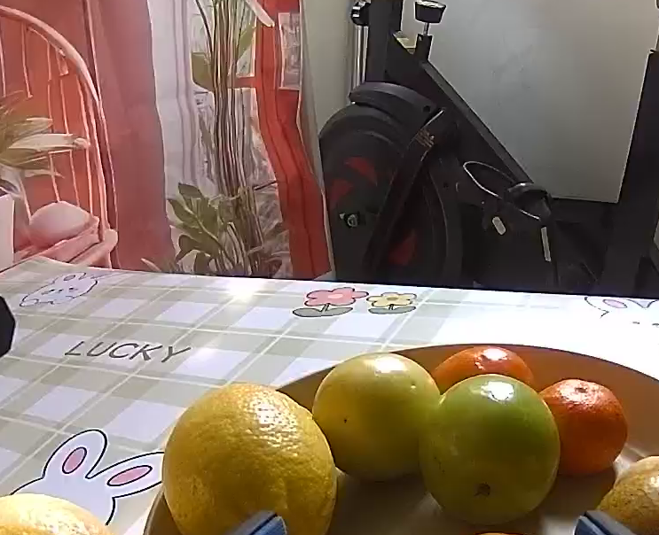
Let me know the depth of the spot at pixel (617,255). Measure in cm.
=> Its depth is about 90.0 centimeters.
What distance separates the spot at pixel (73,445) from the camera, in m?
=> Its depth is about 0.291 meters.
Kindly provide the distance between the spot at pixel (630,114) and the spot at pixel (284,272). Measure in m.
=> About 0.703 meters.
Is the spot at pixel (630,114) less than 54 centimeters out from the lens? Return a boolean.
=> false
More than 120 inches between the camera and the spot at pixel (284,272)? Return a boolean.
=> false
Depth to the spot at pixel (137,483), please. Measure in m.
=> 0.257 meters.
